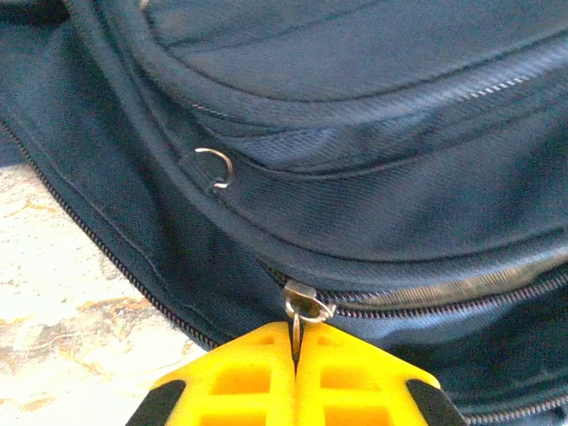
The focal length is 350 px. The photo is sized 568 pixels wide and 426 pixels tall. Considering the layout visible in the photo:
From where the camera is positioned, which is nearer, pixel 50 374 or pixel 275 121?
pixel 275 121

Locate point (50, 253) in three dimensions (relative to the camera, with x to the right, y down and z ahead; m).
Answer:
(-0.106, 0.018, 0.157)

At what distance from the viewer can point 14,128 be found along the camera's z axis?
138mm

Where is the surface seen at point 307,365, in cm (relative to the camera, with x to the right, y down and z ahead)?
(0.5, 3.0, 6.8)

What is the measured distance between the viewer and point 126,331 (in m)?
0.16

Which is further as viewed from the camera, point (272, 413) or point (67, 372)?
point (67, 372)

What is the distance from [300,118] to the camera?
0.09 metres

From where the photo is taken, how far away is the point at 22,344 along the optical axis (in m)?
0.15

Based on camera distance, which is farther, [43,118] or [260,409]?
[43,118]

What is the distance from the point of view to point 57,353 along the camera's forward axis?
0.15 m

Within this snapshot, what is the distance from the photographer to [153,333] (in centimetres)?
16.0

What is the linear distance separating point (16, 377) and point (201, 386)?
0.14 metres

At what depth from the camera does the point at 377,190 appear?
96 mm

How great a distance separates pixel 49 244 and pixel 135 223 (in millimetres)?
54

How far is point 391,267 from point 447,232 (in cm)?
1.8

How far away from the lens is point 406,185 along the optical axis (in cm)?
9.5
